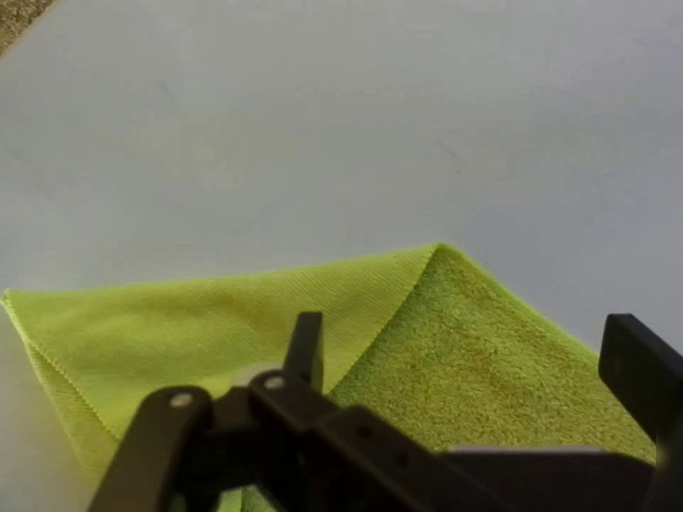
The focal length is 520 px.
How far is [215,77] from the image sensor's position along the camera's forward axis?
274mm

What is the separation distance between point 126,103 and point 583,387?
0.273 metres

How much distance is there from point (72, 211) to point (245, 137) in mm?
109

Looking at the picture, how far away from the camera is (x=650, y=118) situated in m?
0.227

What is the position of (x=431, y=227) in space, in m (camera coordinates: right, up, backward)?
(0.044, 0.014, -0.251)

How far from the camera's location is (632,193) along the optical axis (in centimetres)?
23.0

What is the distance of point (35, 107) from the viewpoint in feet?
0.983

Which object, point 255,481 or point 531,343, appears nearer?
point 255,481

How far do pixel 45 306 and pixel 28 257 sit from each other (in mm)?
38

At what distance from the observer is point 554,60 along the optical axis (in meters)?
0.235

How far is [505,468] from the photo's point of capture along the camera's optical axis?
9.0cm

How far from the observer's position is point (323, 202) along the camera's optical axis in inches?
10.33

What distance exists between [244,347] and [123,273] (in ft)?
0.268

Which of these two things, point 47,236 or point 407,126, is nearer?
point 407,126

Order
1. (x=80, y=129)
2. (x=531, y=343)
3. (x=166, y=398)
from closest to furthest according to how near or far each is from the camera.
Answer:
(x=166, y=398), (x=531, y=343), (x=80, y=129)

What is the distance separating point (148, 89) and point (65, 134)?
56 millimetres

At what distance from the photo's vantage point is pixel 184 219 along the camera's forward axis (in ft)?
0.920

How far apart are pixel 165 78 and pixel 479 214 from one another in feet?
0.583

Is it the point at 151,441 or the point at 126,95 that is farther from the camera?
the point at 126,95

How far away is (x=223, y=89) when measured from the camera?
273 mm

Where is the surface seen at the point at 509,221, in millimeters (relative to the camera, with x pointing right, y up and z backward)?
(79, 16, -242)

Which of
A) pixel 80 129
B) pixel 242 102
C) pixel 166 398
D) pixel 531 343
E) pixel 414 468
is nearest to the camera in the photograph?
pixel 414 468

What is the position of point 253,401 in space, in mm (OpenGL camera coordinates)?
(-18, -31, -111)
